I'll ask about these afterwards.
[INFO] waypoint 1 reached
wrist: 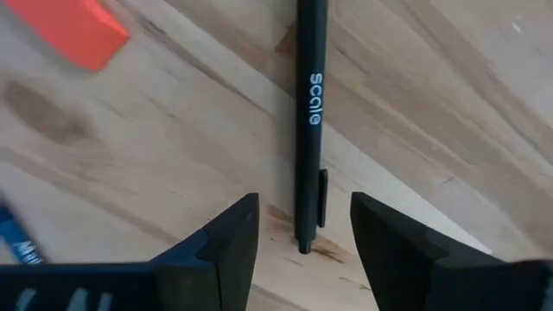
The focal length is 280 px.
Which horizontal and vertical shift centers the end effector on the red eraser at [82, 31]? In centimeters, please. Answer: left 8.1 cm, up 6.3 cm
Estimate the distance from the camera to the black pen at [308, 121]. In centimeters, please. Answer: 10.3 cm
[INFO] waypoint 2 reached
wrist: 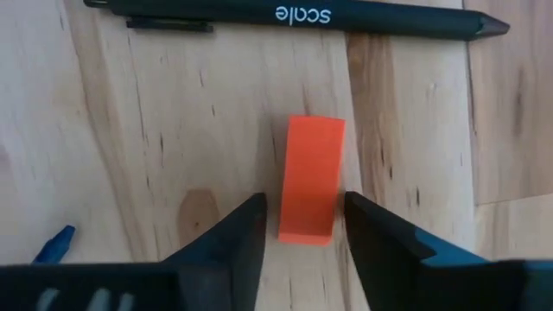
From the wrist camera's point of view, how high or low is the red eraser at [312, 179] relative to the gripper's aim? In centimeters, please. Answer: up 1.5 cm
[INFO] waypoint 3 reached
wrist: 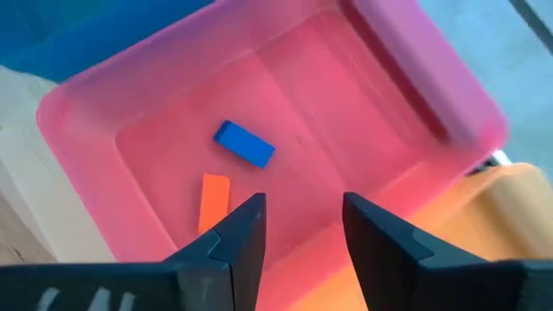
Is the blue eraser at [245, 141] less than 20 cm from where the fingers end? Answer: yes
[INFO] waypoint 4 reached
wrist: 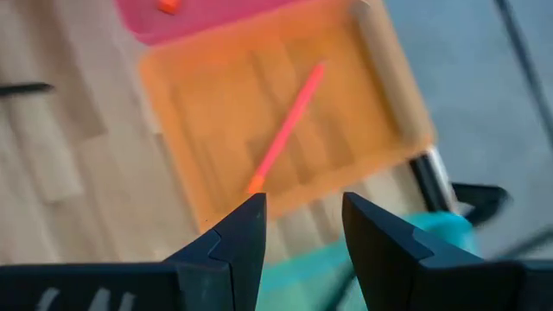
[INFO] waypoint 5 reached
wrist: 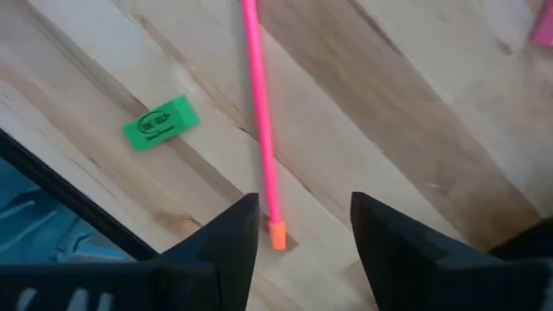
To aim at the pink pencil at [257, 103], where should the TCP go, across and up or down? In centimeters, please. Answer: left 2.5 cm, up 2.6 cm
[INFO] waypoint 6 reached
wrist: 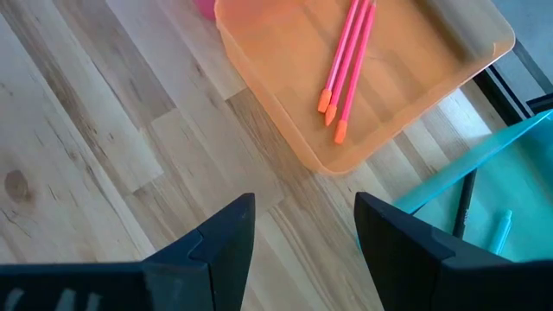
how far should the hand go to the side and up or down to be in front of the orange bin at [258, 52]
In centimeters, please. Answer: left 3.6 cm, up 5.5 cm
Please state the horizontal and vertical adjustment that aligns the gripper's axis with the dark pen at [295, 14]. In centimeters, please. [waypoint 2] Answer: left 0.6 cm, up 6.7 cm
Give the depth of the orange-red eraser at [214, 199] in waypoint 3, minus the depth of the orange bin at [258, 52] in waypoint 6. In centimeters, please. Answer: -8.5 cm
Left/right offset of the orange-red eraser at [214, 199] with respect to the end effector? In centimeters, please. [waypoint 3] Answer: left 6.4 cm
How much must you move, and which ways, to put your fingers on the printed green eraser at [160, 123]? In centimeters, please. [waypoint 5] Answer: left 8.9 cm, up 1.3 cm, forward 8.0 cm
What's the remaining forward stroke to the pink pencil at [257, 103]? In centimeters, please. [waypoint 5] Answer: 7.4 cm
